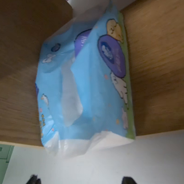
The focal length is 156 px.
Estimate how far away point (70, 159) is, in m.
0.202
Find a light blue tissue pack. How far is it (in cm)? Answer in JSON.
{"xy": [85, 83], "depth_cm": 12.4}
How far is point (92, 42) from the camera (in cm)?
13.0
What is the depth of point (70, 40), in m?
0.159
